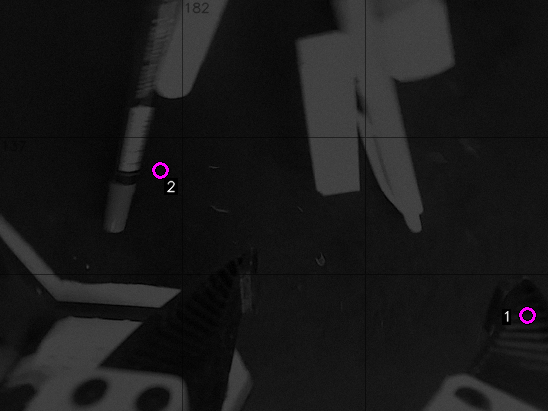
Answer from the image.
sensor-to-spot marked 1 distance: 92 mm.
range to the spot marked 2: 185 mm.
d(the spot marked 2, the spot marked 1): 152 mm.
